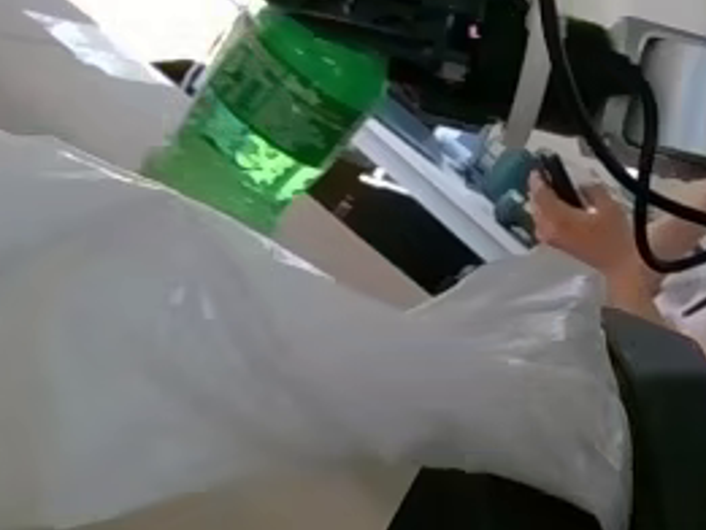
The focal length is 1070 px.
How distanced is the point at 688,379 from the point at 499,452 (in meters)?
0.016

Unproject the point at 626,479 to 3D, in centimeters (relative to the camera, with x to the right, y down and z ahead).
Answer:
(1.7, 1.4, 6.6)

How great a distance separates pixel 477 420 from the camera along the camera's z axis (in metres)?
0.068

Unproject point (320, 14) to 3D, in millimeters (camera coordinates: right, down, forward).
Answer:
(-11, -95, 407)

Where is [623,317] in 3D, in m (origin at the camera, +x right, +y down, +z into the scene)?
(0.022, 0.004, 0.085)

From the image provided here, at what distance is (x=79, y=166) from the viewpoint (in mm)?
95

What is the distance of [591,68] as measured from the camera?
421mm

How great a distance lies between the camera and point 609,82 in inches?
16.59

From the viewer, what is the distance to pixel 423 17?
15.97 inches

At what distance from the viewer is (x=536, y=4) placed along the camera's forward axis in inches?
15.97

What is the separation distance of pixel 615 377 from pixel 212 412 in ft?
0.100

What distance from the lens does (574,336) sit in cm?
7.3

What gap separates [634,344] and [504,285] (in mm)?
11

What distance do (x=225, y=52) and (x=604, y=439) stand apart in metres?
0.382

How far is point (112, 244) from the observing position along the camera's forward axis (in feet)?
0.277

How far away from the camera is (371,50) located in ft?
1.353

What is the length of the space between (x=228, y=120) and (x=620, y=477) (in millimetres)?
375
